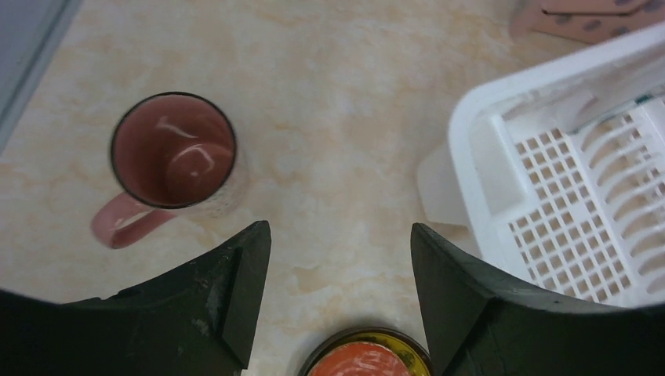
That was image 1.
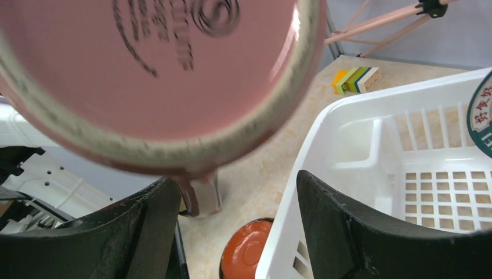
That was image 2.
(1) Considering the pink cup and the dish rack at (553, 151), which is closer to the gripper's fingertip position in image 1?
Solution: The pink cup.
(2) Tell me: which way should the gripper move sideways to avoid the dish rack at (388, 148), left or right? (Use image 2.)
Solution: Left.
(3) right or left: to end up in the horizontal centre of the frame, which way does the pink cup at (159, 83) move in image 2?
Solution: Right.
